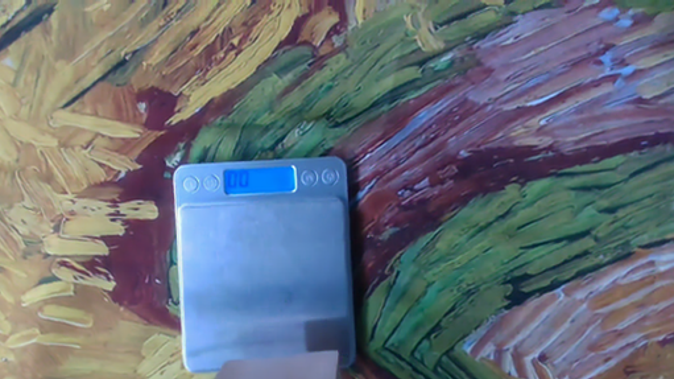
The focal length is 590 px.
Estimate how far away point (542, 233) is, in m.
0.346
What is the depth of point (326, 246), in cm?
34.1
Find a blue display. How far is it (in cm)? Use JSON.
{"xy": [245, 180], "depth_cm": 34.6}
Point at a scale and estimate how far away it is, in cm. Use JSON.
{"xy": [261, 210], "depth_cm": 34.3}
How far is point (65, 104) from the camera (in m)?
0.360
